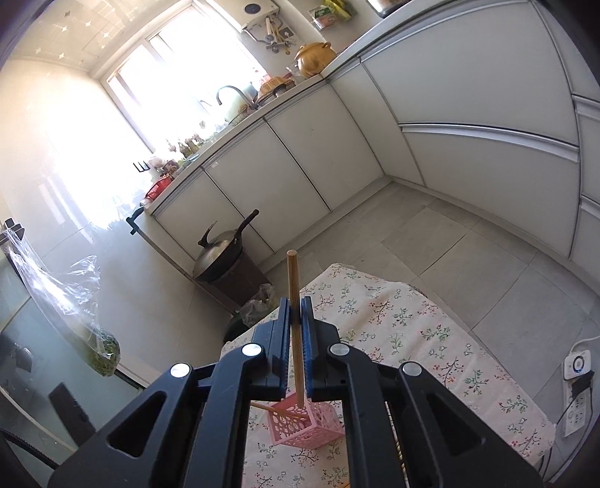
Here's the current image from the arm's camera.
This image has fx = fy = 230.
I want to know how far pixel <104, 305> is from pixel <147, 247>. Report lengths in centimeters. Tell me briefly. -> The Euclidean distance from pixel <104, 305> to pixel <147, 247> measures 45.6cm.
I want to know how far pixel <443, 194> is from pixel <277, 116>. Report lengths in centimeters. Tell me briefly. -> The Euclidean distance from pixel <443, 194> to pixel <277, 116> measures 88.0cm.
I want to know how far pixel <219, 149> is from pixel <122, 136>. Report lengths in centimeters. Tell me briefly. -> The Euclidean distance from pixel <219, 149> to pixel <122, 136> measures 94.8cm.
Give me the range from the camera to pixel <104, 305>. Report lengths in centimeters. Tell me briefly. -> Pixel <104, 305> has a depth from the camera of 54.6cm.
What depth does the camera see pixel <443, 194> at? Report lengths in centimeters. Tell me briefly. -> Pixel <443, 194> appears at a camera distance of 85.2cm.
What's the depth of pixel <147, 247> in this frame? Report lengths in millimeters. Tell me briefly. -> The distance from the camera to pixel <147, 247> is 949mm.
